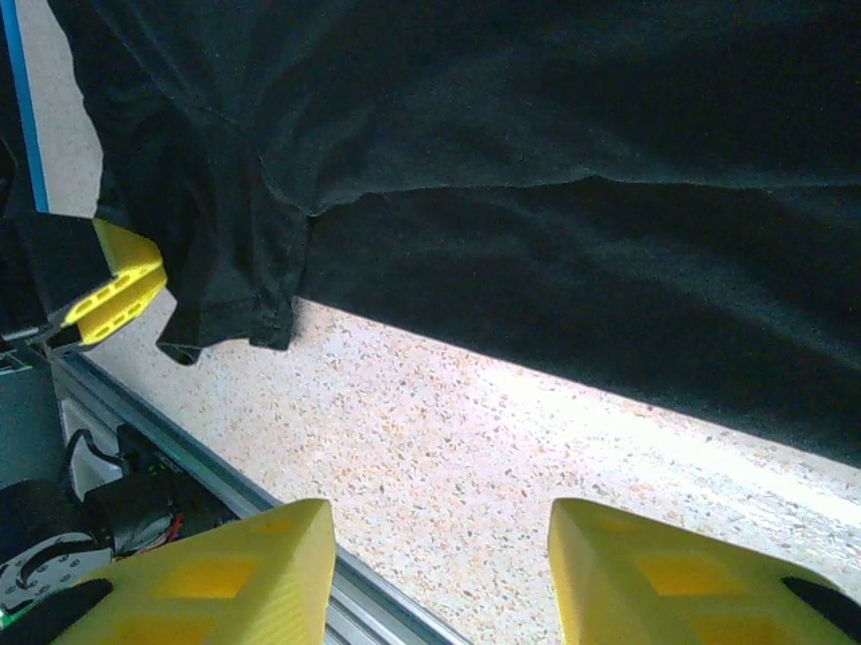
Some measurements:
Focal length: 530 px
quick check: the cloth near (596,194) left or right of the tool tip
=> Right.
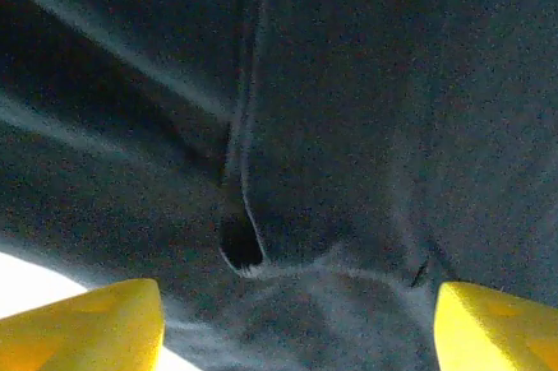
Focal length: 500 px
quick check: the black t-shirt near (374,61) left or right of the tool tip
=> Right.
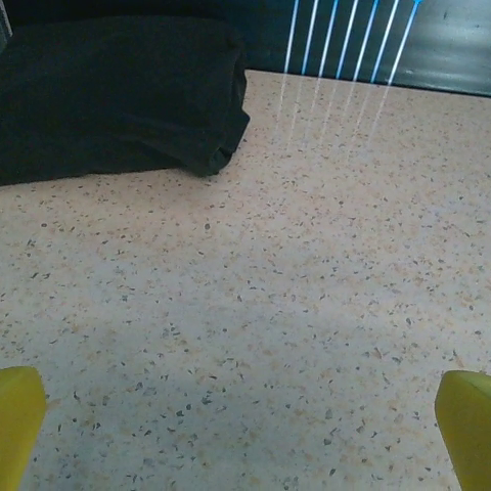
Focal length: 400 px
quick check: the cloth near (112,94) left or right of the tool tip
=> Left.
